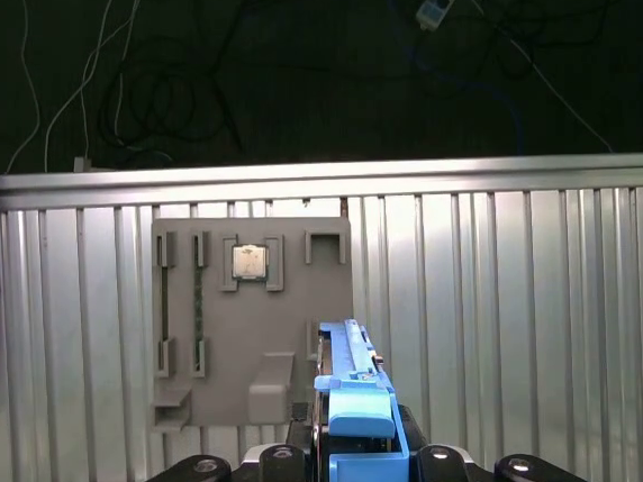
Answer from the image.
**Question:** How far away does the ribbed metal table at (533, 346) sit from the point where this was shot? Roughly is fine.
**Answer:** 47 cm.

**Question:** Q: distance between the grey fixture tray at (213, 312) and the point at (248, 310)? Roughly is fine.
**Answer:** My estimate is 4 cm.

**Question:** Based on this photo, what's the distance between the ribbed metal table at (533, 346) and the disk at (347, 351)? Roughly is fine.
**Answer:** 37 cm or so.

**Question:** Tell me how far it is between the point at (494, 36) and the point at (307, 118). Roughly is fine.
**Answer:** Looks like 59 cm.

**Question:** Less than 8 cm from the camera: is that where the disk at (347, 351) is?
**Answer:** no

